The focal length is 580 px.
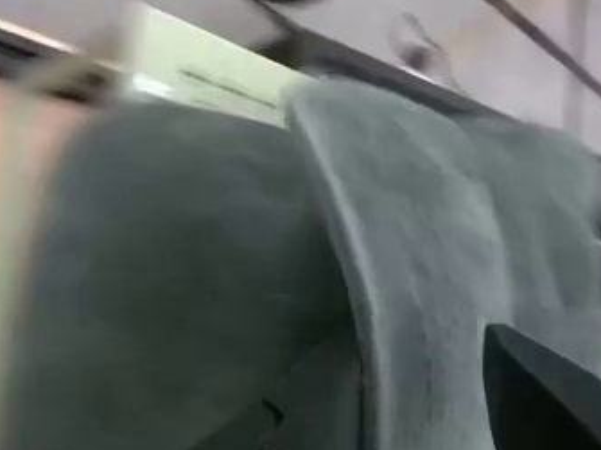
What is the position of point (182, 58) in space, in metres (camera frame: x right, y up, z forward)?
(-0.042, 0.060, 0.216)

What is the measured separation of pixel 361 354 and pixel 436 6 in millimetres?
2084

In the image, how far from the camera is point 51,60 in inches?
13.02

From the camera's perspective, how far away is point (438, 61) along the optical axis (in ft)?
6.451

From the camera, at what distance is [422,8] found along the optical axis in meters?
1.926

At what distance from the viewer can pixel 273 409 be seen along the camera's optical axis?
0.072 metres

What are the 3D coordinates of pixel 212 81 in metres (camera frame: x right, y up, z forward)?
(-0.032, 0.053, 0.222)

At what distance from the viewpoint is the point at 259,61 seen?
0.237 meters

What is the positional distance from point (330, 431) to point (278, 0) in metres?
1.567

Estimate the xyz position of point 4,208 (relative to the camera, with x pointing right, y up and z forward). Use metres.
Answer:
(-0.152, 0.008, 0.320)

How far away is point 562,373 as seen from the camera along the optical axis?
0.078 m

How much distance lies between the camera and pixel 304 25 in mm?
1590

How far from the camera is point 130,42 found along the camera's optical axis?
0.682ft

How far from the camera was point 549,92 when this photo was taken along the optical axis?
8.192 feet

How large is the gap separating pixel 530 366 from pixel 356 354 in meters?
0.027
